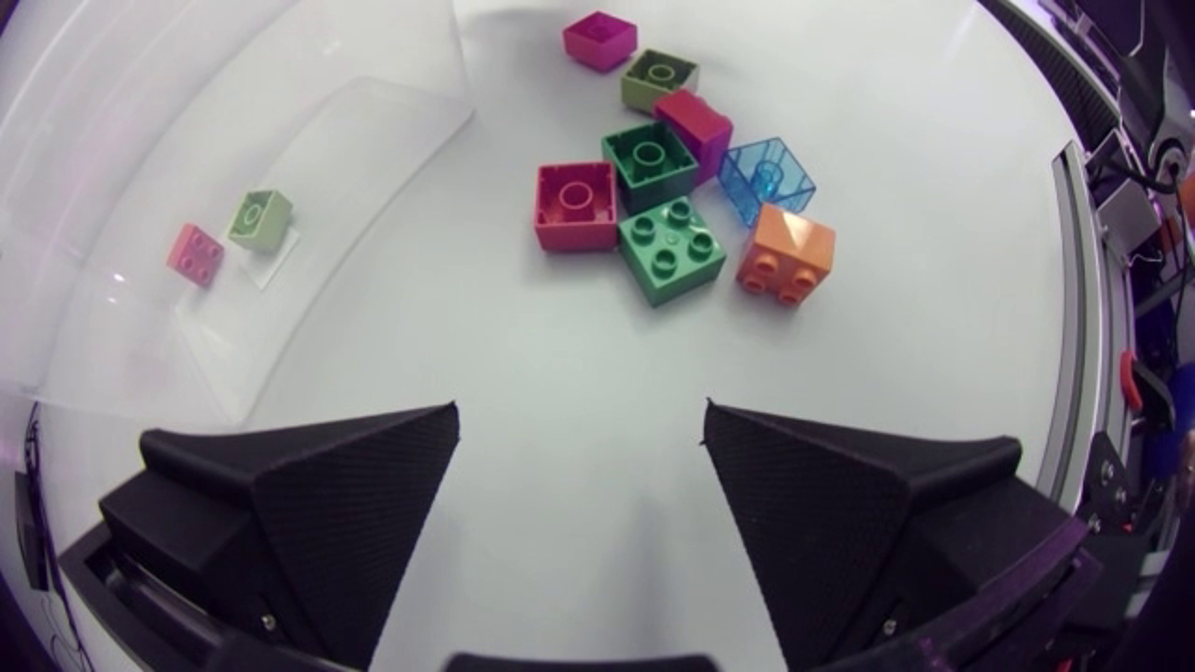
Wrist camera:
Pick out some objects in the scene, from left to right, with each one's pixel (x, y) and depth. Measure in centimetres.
- magenta toy brick: [576, 206]; 16.4 cm
- magenta toy brick: [602, 42]; 21.5 cm
- green toy brick: [652, 163]; 16.9 cm
- green toy brick: [652, 75]; 19.1 cm
- green toy brick: [669, 251]; 15.2 cm
- magenta toy brick: [704, 133]; 16.2 cm
- translucent blue toy brick: [753, 176]; 16.9 cm
- orange toy brick: [788, 256]; 13.8 cm

